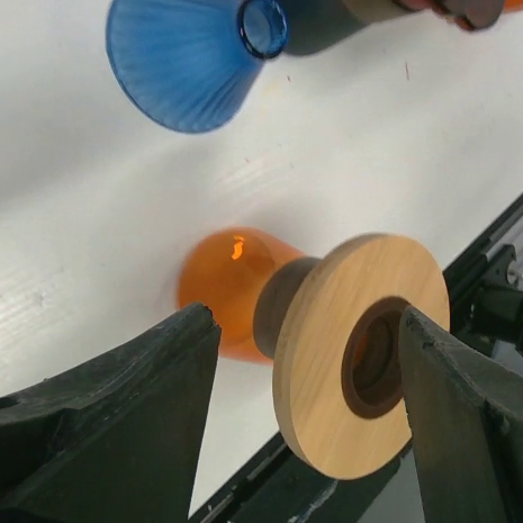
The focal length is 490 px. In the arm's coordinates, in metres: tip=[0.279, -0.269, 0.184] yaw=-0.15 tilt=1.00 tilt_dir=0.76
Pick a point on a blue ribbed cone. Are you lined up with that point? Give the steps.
Blue ribbed cone: at (194, 38)
Going straight down, the gripper lands at: (101, 250)
Error right in the picture ≈ 0.060 m
Error up in the picture ≈ 0.123 m
Picture right, in the arm's axes = (cos(yaw), sin(yaw)) = (cos(-0.15), sin(-0.15)) = (0.989, -0.149)
Picture up, in the arm's axes = (-sin(yaw), cos(yaw)) = (0.149, 0.989)
Move = error right × picture right + error up × picture up = 0.060 × (0.989, -0.149) + 0.123 × (0.149, 0.989) = (0.078, 0.113) m
Target = tip + move = (0.279, -0.269) + (0.078, 0.113) = (0.357, -0.156) m
Length of the move = √(0.078² + 0.113²) = 0.137 m
Lined up (within 0.02 m)? 0.137 ≥ 0.02, so no
